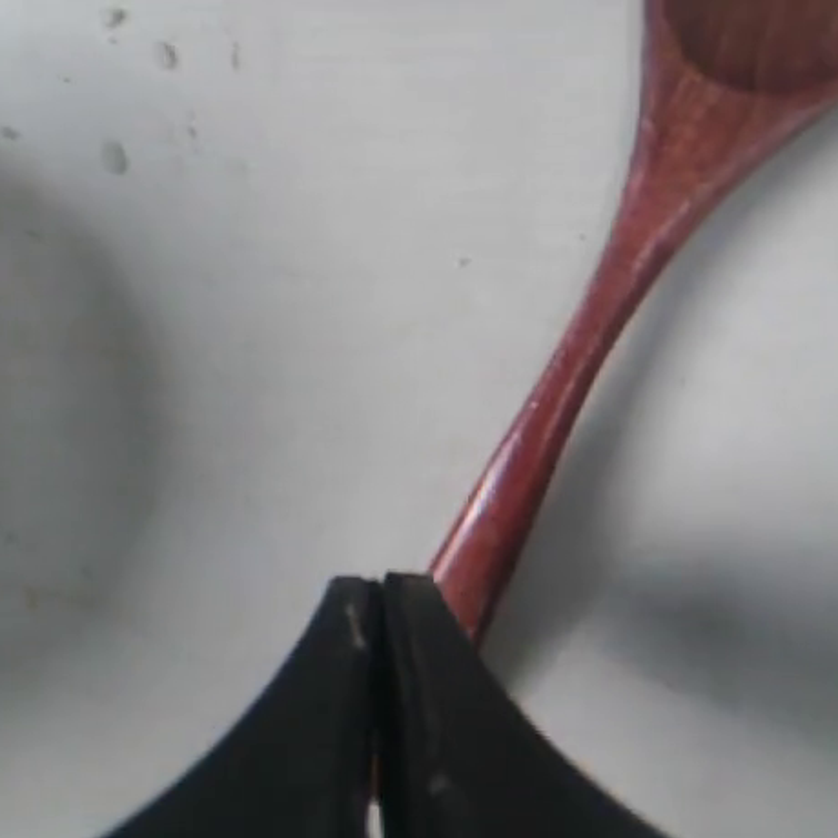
I can touch the spoon handle near (572, 374) with my fingertips by moving 3.0 centimeters right, 2.6 centimeters up and 3.4 centimeters forward.
